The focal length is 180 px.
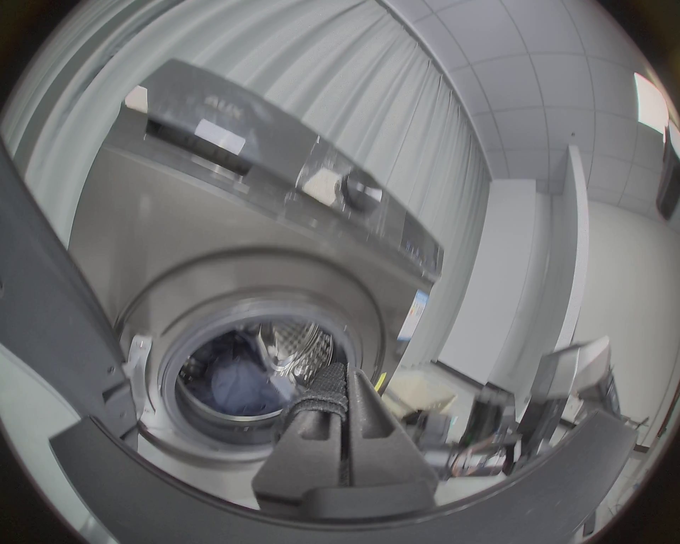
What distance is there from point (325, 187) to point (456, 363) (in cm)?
258.9

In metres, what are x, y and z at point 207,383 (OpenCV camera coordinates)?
(-0.367, 0.313, 0.390)

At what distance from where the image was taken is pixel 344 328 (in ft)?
0.926

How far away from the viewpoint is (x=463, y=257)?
1.846 m

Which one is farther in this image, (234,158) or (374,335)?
(374,335)

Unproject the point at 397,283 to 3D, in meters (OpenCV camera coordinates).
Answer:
(0.104, 0.023, 0.322)

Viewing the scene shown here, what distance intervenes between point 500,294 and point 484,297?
0.678 feet

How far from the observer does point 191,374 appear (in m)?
0.392

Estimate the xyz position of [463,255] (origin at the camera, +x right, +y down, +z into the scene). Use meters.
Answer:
(1.387, -0.170, 1.824)

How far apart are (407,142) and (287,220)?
124.0cm

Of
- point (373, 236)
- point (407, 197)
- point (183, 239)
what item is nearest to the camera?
point (183, 239)

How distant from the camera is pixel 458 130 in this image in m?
1.436

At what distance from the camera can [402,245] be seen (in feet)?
0.975

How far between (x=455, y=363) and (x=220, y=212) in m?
2.659

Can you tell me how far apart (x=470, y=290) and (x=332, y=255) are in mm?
2531

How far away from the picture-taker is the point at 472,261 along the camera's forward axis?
2.069 meters

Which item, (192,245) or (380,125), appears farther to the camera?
(380,125)

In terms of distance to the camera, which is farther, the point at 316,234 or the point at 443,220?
the point at 443,220

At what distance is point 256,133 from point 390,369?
0.480 metres

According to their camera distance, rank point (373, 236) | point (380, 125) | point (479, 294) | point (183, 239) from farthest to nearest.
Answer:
point (479, 294), point (380, 125), point (373, 236), point (183, 239)

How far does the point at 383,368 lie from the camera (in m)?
0.370

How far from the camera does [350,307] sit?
0.936ft

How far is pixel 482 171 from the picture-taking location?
1.995 metres
